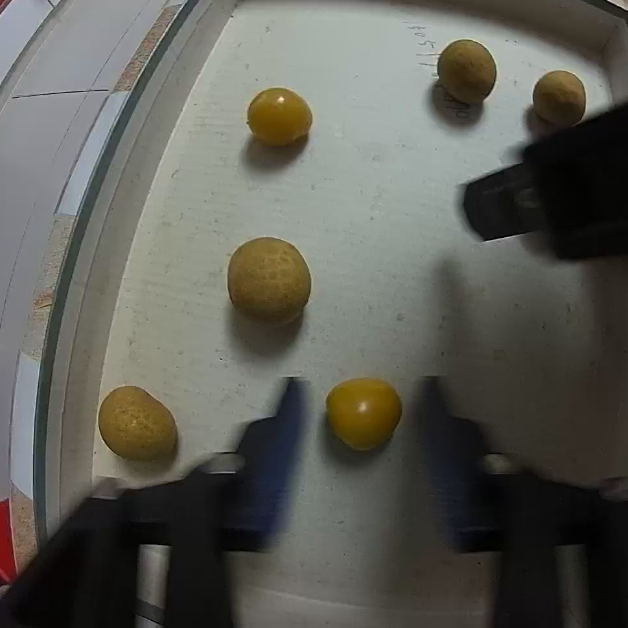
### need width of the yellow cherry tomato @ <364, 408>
0.8 inches

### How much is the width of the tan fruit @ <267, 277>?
1.0 inches

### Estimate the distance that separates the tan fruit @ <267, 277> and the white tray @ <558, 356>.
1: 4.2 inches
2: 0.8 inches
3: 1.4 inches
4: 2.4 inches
1

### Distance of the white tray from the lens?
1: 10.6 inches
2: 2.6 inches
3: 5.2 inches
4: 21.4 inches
3

